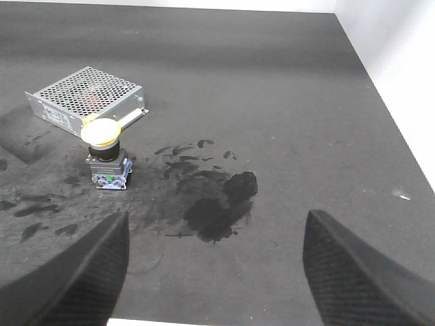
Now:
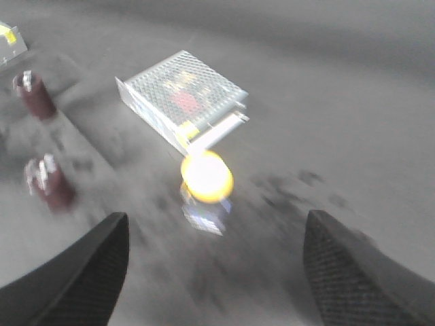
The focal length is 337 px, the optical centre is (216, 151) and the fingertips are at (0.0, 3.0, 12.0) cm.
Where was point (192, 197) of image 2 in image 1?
[93, 155]
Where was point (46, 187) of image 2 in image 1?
out of view
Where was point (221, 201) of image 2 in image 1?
[122, 159]
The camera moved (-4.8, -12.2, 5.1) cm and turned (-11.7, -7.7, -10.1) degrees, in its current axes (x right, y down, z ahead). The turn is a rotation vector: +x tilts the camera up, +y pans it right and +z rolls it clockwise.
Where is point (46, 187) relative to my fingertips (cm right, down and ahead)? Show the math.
In image 1: out of view, so can't triangulate
Depth ≈ 30.4 cm
Right of the camera = (x − centre x) × depth ÷ focal length = (46 − 216) × 30.4 ÷ 337 = -15.3 cm
Down from the camera = (y − centre y) × depth ÷ focal length = (187 − 151) × 30.4 ÷ 337 = 3.2 cm
From the fingertips = (right, down, depth) − fingertips = (-15.3, 3.2, 30.4) − (0.0, 3.0, 12.0) = (-15.3, 0.2, 18.4) cm
Is that point where the fingertips would close? no
